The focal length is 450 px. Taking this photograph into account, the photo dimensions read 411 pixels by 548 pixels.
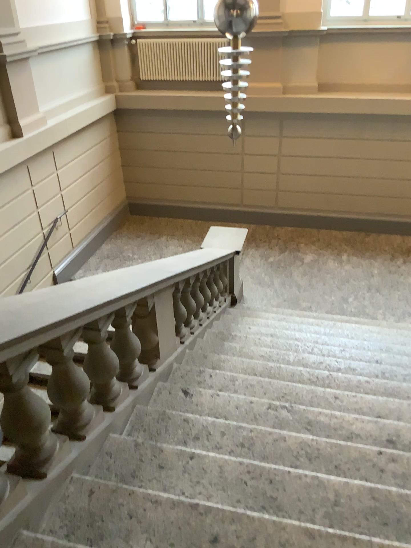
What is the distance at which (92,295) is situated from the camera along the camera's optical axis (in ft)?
6.42

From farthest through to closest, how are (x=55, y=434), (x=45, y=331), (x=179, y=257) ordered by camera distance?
(x=179, y=257) → (x=55, y=434) → (x=45, y=331)

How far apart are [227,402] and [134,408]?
0.59 m

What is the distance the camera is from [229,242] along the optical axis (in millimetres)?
4453

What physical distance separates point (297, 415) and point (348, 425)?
0.29 metres

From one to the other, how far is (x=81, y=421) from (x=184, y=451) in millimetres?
516

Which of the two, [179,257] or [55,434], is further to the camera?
[179,257]

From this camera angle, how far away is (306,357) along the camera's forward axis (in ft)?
12.4

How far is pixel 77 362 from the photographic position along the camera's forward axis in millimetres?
2066

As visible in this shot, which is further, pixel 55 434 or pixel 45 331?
pixel 55 434

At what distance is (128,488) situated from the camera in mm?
1896

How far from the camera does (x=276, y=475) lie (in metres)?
2.08

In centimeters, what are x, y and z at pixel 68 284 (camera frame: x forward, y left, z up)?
(204, 61, -7)

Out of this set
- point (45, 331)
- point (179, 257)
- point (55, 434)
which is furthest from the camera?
point (179, 257)

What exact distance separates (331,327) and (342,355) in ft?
3.12

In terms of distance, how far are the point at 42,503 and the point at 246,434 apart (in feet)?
3.64

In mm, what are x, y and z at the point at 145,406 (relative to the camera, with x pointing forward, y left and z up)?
(2650, 345, -810)

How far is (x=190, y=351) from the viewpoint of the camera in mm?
3678

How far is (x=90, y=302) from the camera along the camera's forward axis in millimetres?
1880

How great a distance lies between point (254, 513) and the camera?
176 cm

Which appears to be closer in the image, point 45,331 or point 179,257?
point 45,331

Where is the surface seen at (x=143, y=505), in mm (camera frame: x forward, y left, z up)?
(1798, 243, -940)

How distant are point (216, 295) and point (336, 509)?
3.12 metres
